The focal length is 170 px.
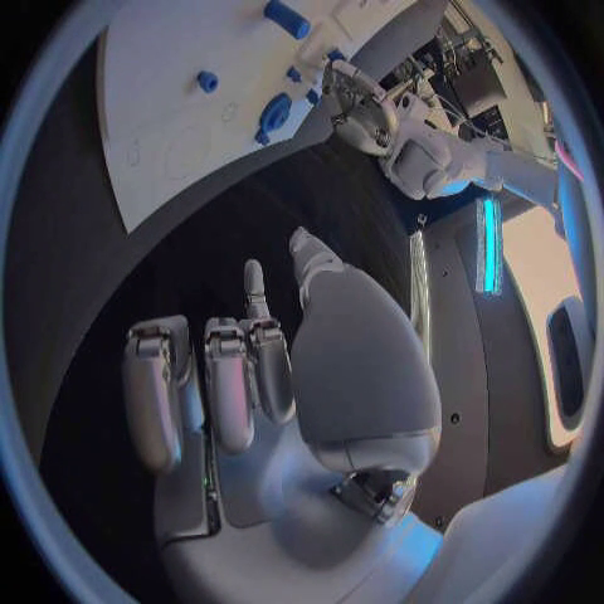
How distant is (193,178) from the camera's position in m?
0.18

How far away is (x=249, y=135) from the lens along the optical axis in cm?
21.4

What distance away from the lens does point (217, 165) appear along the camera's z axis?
0.684ft

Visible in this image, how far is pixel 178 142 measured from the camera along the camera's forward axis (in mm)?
116

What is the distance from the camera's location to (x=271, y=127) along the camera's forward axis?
21.6 centimetres

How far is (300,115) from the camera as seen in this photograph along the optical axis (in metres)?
0.28

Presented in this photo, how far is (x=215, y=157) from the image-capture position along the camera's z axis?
19.2 centimetres

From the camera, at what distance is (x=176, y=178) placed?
15.3 centimetres

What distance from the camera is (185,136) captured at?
4.65 inches

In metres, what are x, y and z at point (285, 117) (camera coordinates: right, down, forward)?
(-0.021, -0.239, 0.211)
